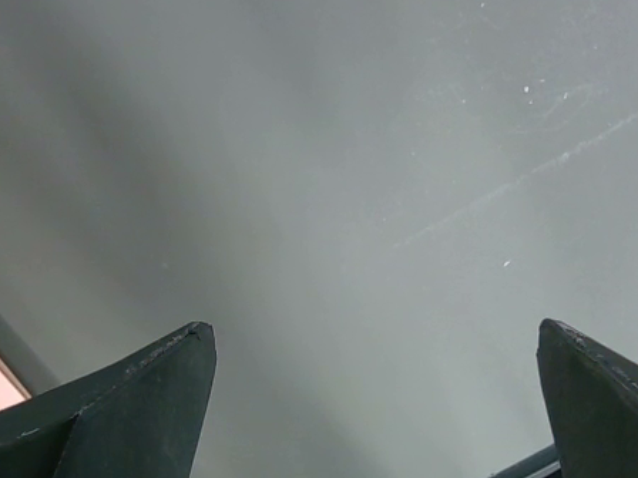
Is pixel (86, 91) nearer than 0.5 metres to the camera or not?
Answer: yes
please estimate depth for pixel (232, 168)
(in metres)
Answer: 0.269 metres
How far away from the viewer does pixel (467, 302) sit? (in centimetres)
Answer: 30.7 centimetres
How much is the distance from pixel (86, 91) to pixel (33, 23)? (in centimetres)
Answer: 3.1 centimetres
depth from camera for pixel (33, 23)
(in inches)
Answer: 9.5 inches
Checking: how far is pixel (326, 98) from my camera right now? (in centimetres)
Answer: 26.1 centimetres
